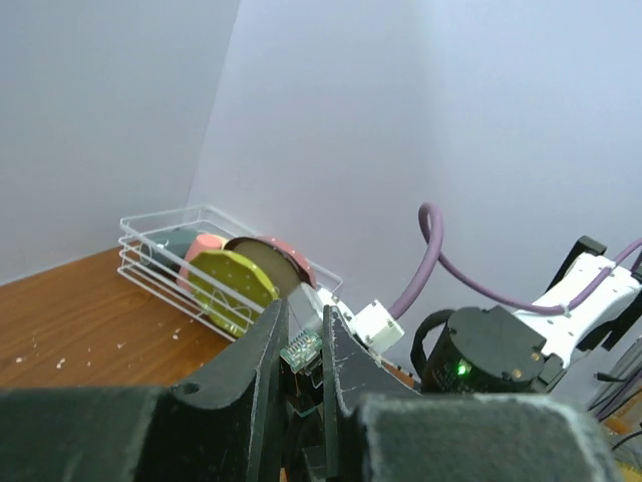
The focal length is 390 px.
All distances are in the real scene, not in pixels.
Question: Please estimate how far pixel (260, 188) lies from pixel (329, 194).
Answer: About 17.7 centimetres

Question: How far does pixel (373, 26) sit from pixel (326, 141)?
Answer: About 24.1 centimetres

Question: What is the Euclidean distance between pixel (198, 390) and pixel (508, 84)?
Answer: About 79.3 centimetres

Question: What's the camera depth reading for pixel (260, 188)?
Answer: About 94.6 centimetres

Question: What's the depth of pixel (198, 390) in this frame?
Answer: About 6.9 centimetres

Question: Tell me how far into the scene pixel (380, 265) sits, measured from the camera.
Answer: About 89.4 centimetres

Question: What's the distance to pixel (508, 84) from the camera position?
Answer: About 70.6 centimetres

